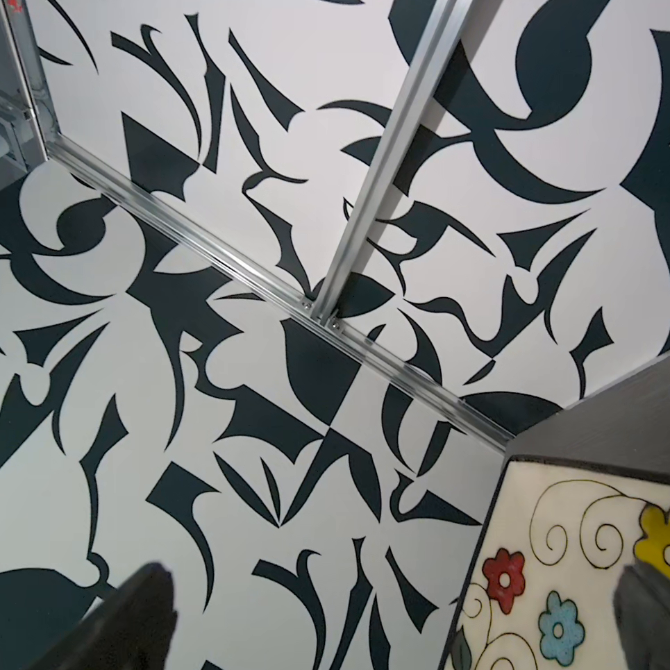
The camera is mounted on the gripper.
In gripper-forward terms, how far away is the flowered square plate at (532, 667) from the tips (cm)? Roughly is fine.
10

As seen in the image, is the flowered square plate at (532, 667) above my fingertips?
no

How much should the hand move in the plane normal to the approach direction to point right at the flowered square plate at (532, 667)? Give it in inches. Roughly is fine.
right 3, down 8

